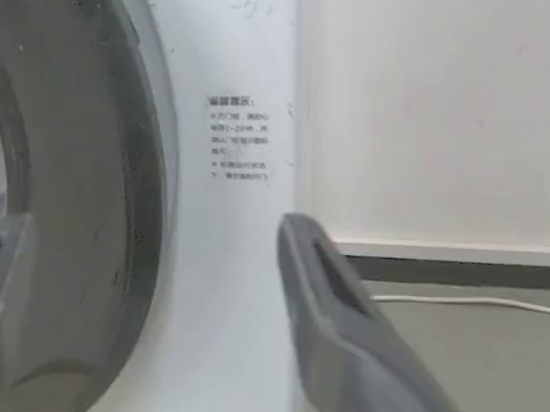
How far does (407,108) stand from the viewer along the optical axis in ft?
2.825

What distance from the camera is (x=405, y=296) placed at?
0.971m

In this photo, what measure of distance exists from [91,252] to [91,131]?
0.220ft

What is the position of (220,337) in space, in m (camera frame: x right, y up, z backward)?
(-0.034, -0.081, -0.376)

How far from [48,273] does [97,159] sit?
8.3 cm

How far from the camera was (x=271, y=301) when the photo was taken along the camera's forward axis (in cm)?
35.8

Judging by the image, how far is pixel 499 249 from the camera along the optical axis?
3.107ft

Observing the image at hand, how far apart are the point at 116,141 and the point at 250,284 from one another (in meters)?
0.129

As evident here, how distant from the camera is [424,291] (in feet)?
3.207

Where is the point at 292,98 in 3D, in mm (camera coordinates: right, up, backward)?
(7, 51, -300)

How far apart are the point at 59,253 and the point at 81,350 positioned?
6.3 cm

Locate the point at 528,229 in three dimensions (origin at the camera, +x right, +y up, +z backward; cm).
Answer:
(34.1, -3.2, -93.1)

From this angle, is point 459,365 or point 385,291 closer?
point 459,365

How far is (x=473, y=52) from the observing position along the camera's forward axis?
82.0cm

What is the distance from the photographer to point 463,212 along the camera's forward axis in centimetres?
92.7

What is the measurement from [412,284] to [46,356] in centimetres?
72.7

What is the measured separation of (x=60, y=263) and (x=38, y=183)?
46mm

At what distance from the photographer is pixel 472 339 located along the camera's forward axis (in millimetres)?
895

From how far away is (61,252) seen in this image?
0.305m
